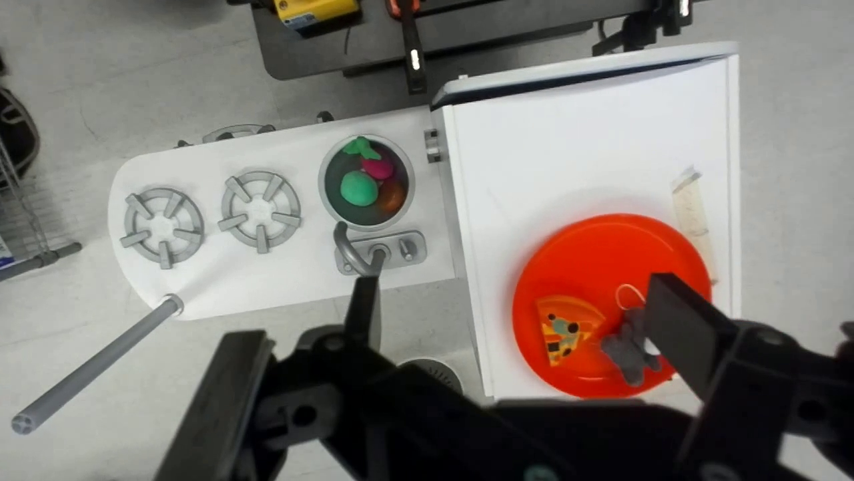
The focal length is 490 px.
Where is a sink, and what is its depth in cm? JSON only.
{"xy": [323, 190], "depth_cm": 84.5}
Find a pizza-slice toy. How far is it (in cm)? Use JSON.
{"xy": [568, 328], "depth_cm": 46.0}
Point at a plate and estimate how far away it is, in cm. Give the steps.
Position in the image: (600, 256)
Endpoints: (562, 391), (650, 217)
Size in the image = sqrt((650 - 562)**2 + (391 - 217)**2) = 195 px
Physical size ~ 18.4 cm
Distance from the camera = focal length * physical size / size in the image = 490 * 18.4 / 195 = 46.2 cm
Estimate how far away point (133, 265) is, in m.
0.87
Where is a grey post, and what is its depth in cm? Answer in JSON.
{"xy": [100, 363], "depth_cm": 67.4}
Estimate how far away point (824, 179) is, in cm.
128.4
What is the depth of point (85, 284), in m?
1.38
